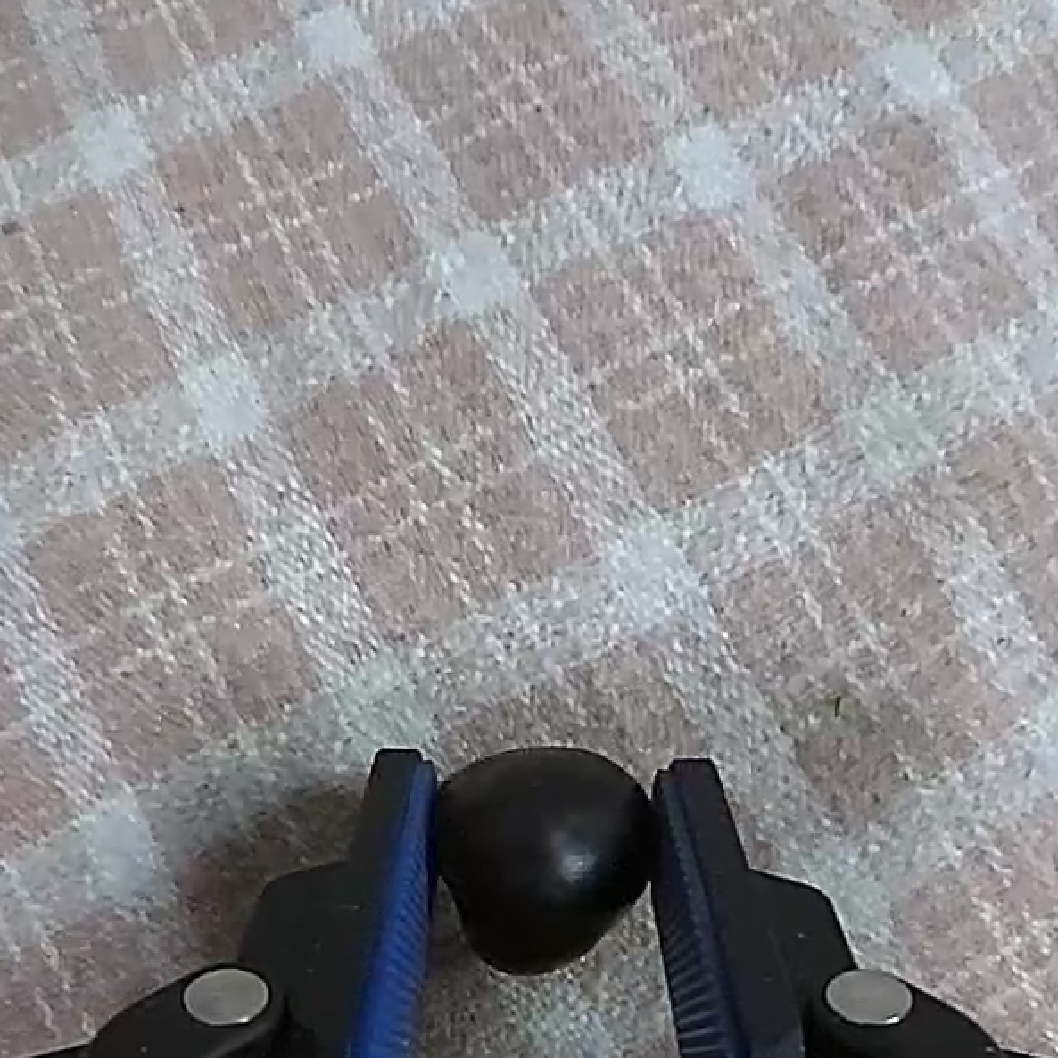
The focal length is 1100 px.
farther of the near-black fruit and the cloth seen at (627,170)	The cloth.
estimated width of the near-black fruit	23 mm.
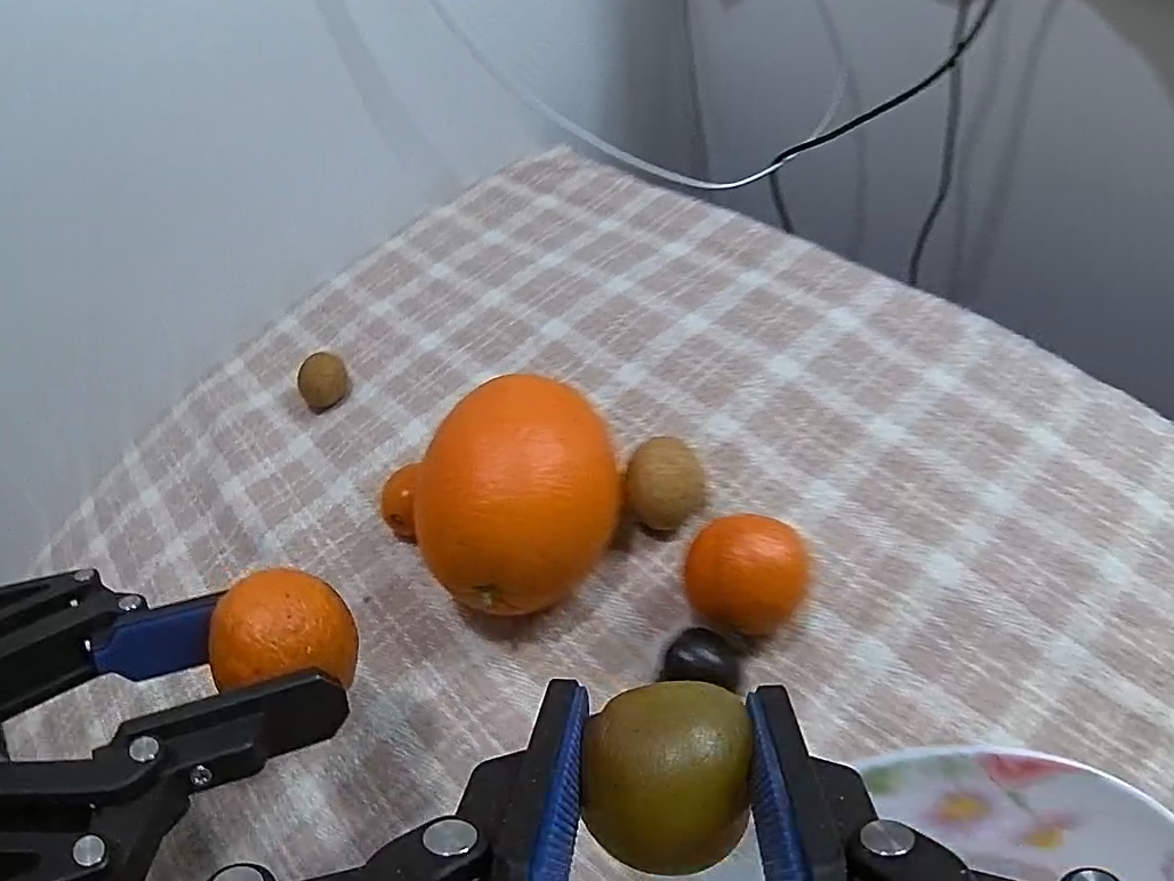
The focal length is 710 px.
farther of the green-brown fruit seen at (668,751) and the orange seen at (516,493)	The orange.
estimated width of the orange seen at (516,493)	61 mm.
